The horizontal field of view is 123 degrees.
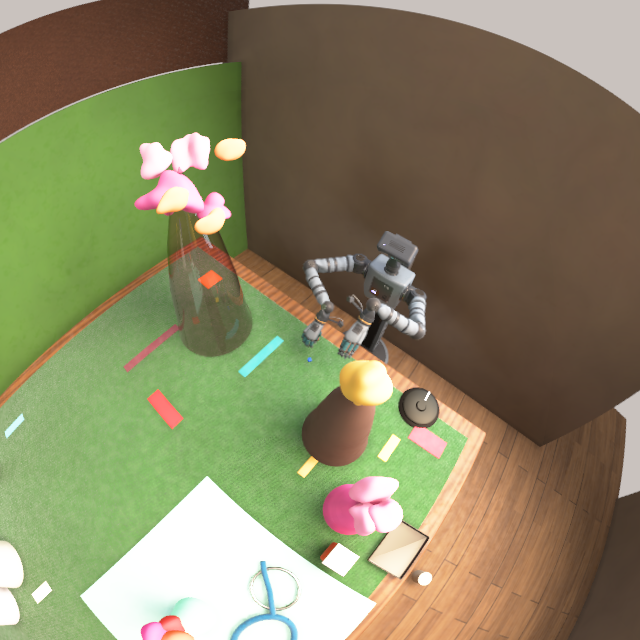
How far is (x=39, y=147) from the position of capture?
92.5 cm

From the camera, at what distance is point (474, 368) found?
83.42 inches

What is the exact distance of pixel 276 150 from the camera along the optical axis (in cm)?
203.4

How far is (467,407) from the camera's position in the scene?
2.28 m

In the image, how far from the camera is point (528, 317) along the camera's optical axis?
1563 mm

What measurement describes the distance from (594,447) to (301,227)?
12.418 ft

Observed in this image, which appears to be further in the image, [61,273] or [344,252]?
[344,252]

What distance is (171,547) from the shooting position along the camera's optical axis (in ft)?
2.98

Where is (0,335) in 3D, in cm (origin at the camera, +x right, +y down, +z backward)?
(-217.7, 10.6, -119.6)

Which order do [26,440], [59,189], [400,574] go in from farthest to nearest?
[59,189] > [26,440] > [400,574]

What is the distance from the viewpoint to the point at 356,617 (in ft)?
2.64

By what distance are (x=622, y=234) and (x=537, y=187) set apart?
1.718 ft

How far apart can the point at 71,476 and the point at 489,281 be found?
2.58 m

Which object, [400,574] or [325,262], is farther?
[325,262]

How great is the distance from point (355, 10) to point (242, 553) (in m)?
2.70

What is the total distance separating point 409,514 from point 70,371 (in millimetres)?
1977

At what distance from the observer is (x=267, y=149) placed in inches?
81.83

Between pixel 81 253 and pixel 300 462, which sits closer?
pixel 300 462

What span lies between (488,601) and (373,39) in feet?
12.26

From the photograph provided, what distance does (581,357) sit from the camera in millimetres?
1404

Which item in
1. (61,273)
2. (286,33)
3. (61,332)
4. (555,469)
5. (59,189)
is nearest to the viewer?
(59,189)

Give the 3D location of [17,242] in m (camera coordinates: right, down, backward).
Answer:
(-1.820, -0.466, -1.094)

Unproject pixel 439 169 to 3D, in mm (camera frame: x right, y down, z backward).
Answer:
(656, -827, -1411)
